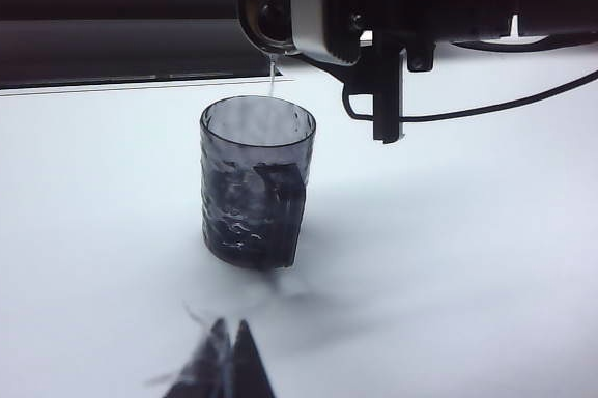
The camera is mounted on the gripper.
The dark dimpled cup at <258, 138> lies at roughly 35.4 cm from the camera.
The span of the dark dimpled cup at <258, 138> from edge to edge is 6.9 cm.
